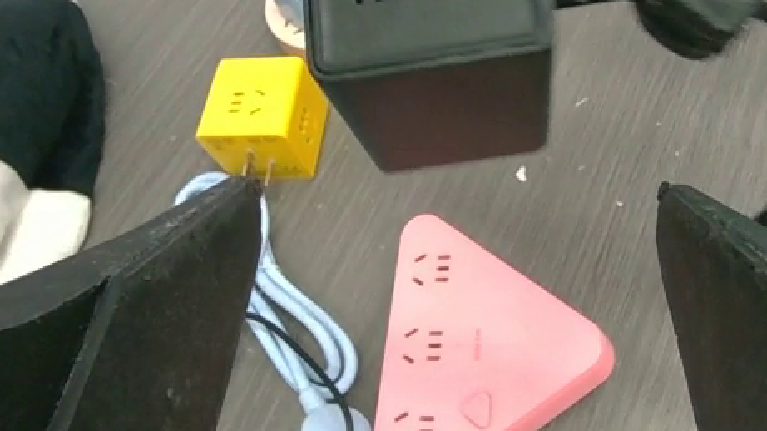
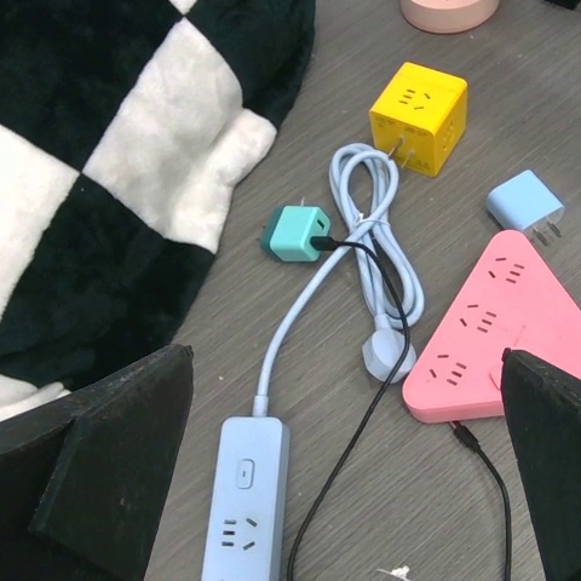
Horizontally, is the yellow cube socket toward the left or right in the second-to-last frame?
left
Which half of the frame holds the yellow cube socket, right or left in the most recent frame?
right
